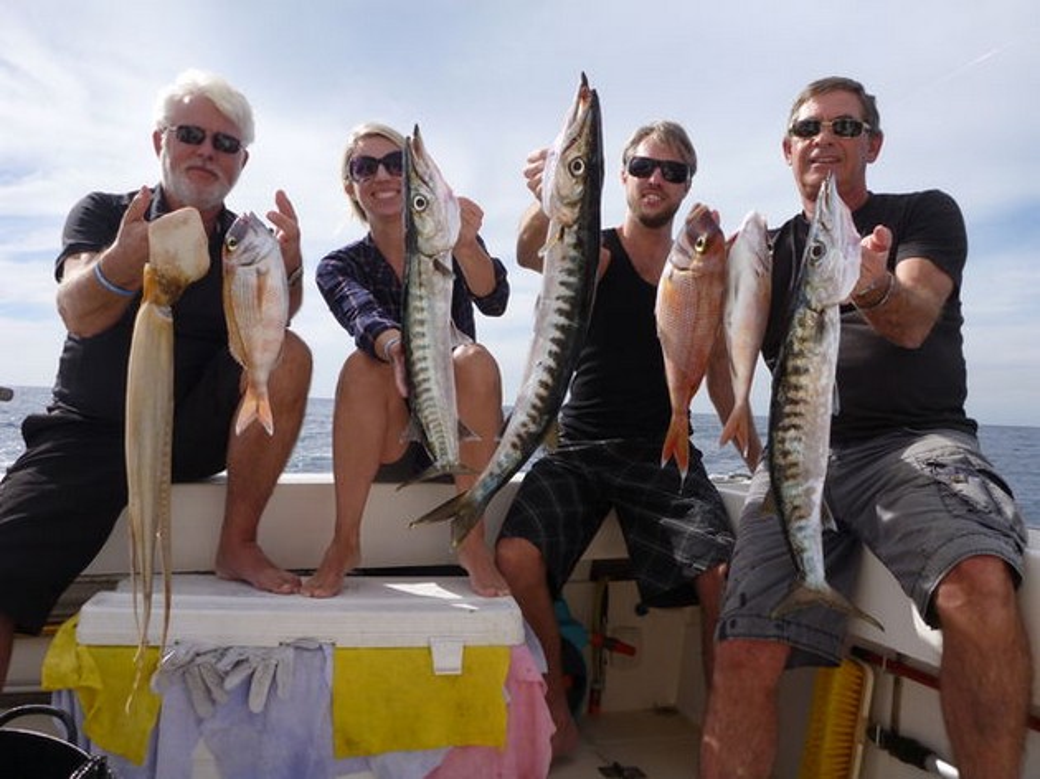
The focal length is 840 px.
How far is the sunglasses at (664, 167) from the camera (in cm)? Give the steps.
Edge pixels: (625, 164), (693, 174)
Real span: about 15.8 cm
Span in pixels = sqrt((693 - 625)^2 + (174 - 164)^2) = 69 px
Distance from the camera = focal length * real span / span in pixels = 840 * 15.8 / 69 = 192.3 cm
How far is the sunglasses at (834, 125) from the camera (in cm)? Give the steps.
Edge pixels: (787, 131), (872, 129)
Real span: about 15.8 cm
Span in pixels = sqrt((872 - 787)^2 + (131 - 129)^2) = 85 px
Distance from the camera = focal length * real span / span in pixels = 840 * 15.8 / 85 = 156.1 cm
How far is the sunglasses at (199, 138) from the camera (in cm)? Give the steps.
Edge pixels: (164, 129), (243, 146)
Real span: about 15.8 cm
Span in pixels = sqrt((243 - 164)^2 + (146 - 129)^2) = 81 px
Distance from the camera = focal length * real span / span in pixels = 840 * 15.8 / 81 = 163.9 cm
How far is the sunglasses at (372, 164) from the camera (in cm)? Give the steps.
Edge pixels: (347, 169), (403, 163)
Real span: about 13.3 cm
Span in pixels = sqrt((403 - 347)^2 + (169 - 163)^2) = 56 px
Distance from the camera = focal length * real span / span in pixels = 840 * 13.3 / 56 = 199.5 cm
